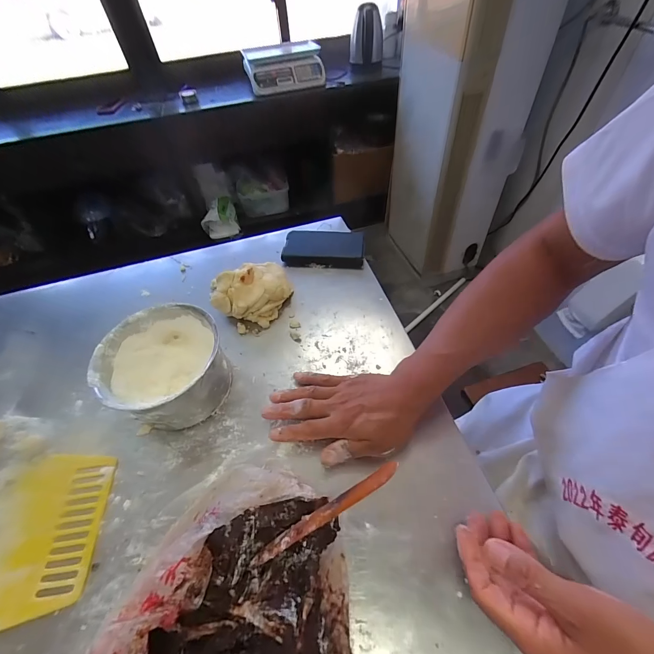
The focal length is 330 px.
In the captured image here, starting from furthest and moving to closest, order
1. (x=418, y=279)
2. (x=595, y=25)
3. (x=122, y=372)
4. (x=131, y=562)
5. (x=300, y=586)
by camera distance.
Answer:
(x=418, y=279), (x=595, y=25), (x=122, y=372), (x=131, y=562), (x=300, y=586)

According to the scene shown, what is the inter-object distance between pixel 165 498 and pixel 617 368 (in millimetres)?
477

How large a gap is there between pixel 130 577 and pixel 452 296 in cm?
171.3

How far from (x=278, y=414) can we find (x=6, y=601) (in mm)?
322

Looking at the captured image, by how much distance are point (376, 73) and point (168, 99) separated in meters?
1.108

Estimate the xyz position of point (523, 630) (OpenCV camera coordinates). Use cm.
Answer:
(14.3, 22.1, 23.9)

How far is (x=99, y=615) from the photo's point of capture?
321mm

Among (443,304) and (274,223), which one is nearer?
(443,304)

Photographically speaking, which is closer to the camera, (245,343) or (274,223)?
(245,343)

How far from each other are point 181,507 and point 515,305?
0.441 meters

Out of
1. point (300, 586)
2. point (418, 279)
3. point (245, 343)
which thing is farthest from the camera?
point (418, 279)

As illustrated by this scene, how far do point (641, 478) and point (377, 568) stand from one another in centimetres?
24.2

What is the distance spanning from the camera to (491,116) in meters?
1.188

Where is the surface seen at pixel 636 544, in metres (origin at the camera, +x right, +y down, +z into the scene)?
(0.250, 0.176, 0.266)

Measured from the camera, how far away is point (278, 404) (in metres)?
0.417

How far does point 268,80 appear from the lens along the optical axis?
61.42 inches

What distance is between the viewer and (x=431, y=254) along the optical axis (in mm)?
1788

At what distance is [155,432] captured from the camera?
1.419ft

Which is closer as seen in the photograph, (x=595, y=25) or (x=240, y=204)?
(x=595, y=25)

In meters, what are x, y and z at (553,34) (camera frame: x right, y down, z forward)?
(0.738, -0.954, 1.071)

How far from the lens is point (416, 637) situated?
29.6cm

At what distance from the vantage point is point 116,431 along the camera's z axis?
0.435 meters

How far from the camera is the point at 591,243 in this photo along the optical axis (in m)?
0.297
